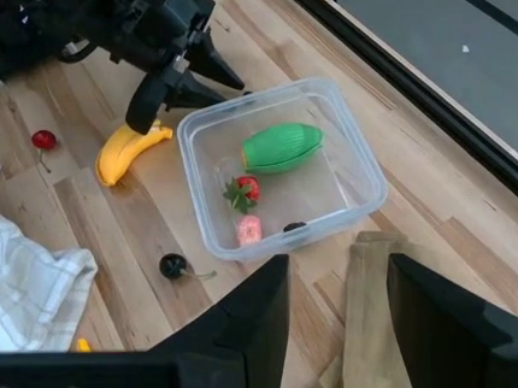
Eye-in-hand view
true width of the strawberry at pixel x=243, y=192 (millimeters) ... 37
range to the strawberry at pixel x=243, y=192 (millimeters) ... 394
